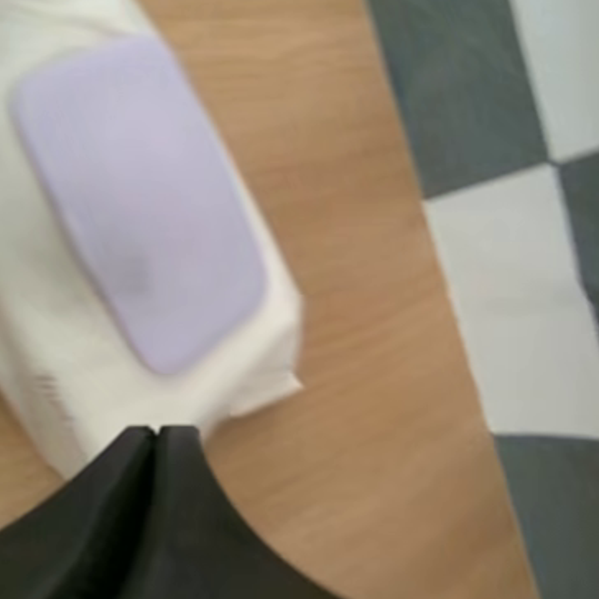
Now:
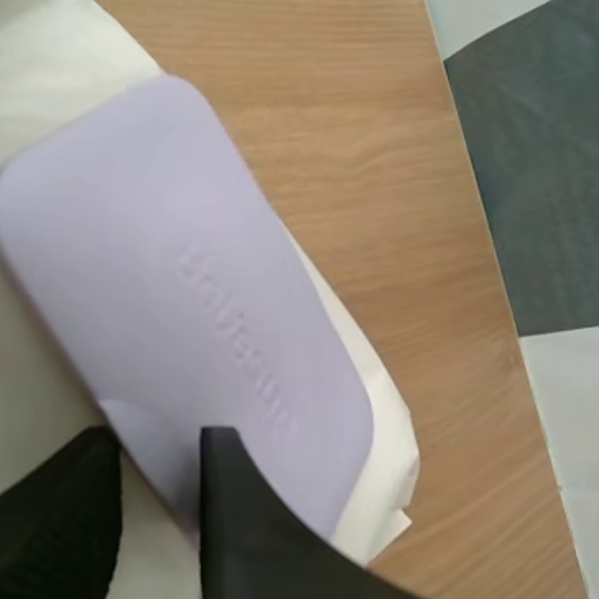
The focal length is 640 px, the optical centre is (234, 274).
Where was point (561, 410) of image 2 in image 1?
[457, 256]
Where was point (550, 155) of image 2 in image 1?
[440, 48]
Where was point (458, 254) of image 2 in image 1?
[368, 134]
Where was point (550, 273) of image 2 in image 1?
[444, 146]
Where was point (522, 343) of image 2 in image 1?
[425, 204]
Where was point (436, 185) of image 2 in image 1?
[349, 79]
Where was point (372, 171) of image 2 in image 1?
[291, 69]
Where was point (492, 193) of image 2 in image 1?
[399, 84]
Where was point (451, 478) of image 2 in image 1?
[361, 306]
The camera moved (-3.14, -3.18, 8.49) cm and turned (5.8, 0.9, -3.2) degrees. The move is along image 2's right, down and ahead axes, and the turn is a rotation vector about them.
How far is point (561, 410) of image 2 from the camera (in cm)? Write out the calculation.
Match in image 1: (457, 256)
Lens distortion: small
With the camera's turn undone = (457, 256) rotated by (-5.8, -0.9, 3.2) degrees = (445, 333)
Parallax in x = 445 - 561 = -116 px
Pixels from centre = 445 - 234 = 211 px
Depth = (focal length * move right - pixels from centre * move ahead) / parallax = (640 * (-3.14) - 211 * 8.49) / (-116) = (-2009.6 - 1791.39) / (-116) = -3800.99 / (-116) = 32.8 cm
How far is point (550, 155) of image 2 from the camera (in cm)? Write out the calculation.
Match in image 1: (440, 48)
Lens distortion: small
With the camera's turn undone = (440, 48) rotated by (-5.8, -0.9, 3.2) degrees = (433, 130)
Parallax in x = 433 - 550 = -117 px
Pixels from centre = 433 - 234 = 199 px
Depth = (focal length * move right - pixels from centre * move ahead) / parallax = (640 * (-3.14) - 199 * 8.49) / (-117) = (-2009.6 - 1689.51) / (-117) = -3699.11 / (-117) = 31.6 cm
